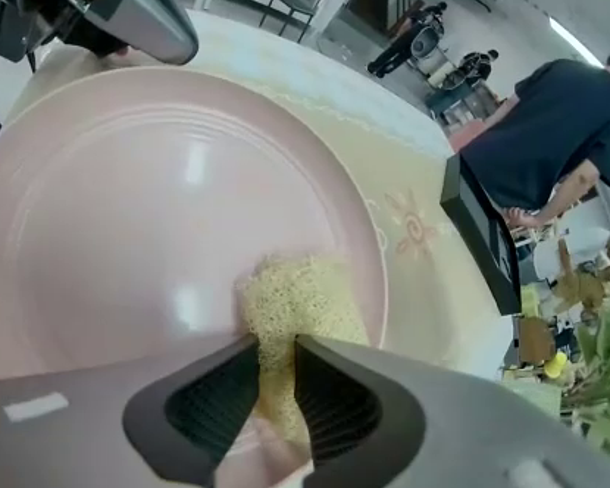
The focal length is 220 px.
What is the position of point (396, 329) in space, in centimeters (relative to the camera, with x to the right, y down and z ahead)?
(8.6, 8.1, 19.9)

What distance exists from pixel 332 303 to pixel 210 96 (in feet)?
0.541

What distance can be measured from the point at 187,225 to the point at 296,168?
0.311ft

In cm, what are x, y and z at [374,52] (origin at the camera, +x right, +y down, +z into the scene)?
(122.8, -308.5, 283.5)

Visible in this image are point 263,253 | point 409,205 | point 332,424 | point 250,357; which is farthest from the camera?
point 409,205

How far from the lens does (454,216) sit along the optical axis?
0.341 meters

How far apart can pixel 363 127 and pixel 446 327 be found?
11.13 inches

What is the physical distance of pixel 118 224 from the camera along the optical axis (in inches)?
3.86

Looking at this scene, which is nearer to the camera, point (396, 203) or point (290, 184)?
point (290, 184)

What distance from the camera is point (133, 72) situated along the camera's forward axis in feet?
0.303

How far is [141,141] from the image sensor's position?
112 millimetres

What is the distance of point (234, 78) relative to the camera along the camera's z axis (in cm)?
18.4

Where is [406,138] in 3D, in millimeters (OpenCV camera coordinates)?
(186, -184, 358)

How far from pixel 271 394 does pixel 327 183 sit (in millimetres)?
149

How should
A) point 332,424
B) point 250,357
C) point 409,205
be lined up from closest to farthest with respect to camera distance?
point 332,424
point 250,357
point 409,205

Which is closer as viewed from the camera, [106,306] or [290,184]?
[106,306]

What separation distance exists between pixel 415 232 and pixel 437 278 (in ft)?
0.215

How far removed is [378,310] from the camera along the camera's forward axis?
0.144 m

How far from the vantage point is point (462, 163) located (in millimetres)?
452

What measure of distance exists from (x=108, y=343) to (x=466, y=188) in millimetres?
633

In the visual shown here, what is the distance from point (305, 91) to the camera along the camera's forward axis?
0.240 metres

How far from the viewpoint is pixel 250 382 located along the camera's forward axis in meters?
0.099

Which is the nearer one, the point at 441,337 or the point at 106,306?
the point at 106,306
